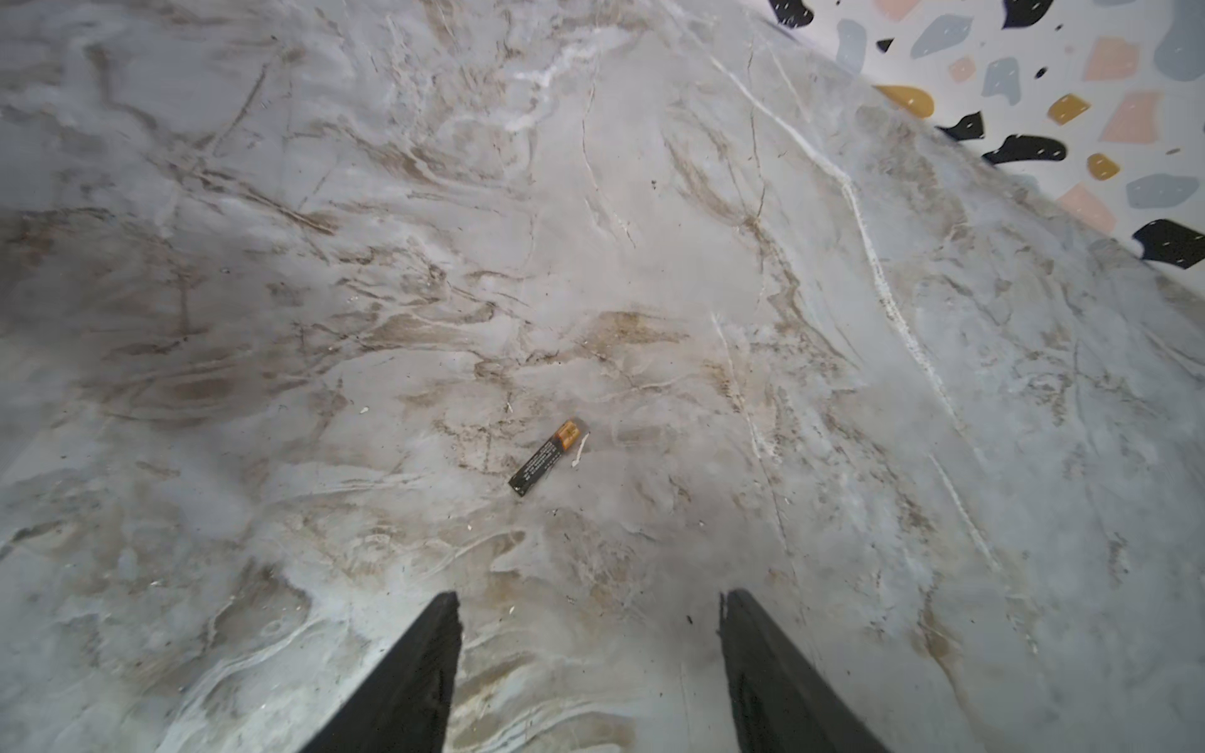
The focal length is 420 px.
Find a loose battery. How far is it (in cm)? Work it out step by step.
Location: (549, 456)
Endpoints: (513, 489), (578, 424)
Apparent size = √((578 − 513)² + (489 − 424)²) = 92 px
Actual size ≈ 4.3 cm
Depth = focal length × actual size ÷ apparent size = 420 × 4.3 ÷ 92 = 19.6 cm
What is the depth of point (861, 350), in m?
0.280
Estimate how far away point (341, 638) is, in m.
0.181
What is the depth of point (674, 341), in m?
0.257
